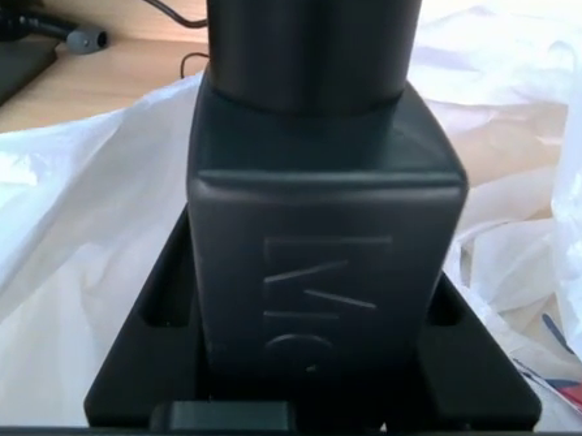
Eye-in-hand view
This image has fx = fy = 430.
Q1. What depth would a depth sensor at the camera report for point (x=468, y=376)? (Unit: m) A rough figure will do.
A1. about 0.07m

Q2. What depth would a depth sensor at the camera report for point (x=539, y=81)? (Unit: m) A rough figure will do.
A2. about 0.18m

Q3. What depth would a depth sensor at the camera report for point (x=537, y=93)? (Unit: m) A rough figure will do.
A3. about 0.19m

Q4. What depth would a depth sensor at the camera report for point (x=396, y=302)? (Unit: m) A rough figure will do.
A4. about 0.06m

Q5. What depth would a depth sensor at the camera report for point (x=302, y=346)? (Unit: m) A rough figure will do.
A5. about 0.07m

